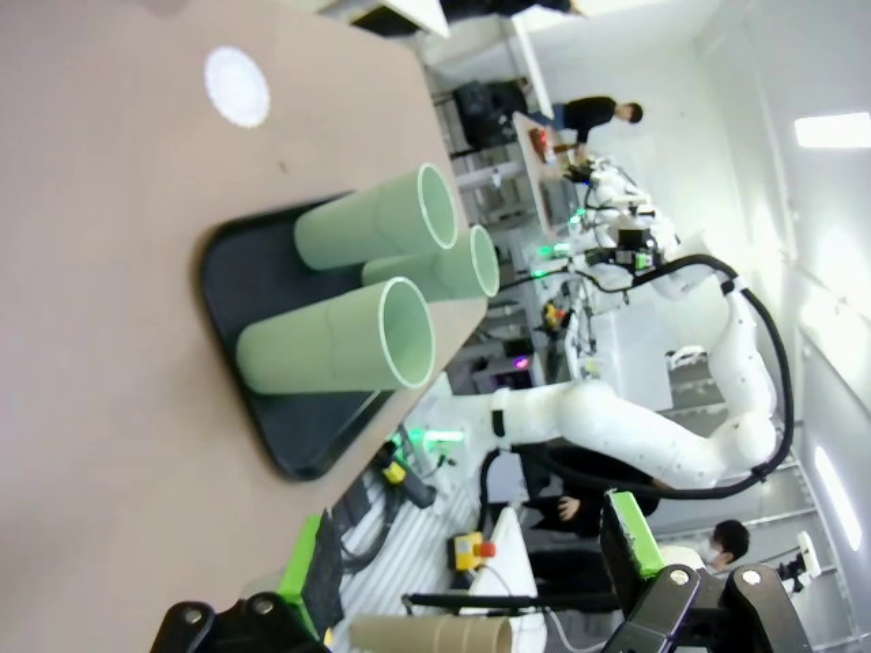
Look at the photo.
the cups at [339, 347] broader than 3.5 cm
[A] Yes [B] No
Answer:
[A]
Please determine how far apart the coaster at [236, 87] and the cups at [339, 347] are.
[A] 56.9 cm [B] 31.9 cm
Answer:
[B]
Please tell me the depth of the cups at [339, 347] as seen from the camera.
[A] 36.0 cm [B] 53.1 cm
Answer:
[A]
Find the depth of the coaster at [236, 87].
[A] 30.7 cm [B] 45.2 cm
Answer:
[B]
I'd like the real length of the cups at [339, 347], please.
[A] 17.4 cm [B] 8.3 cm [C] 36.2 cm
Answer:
[A]
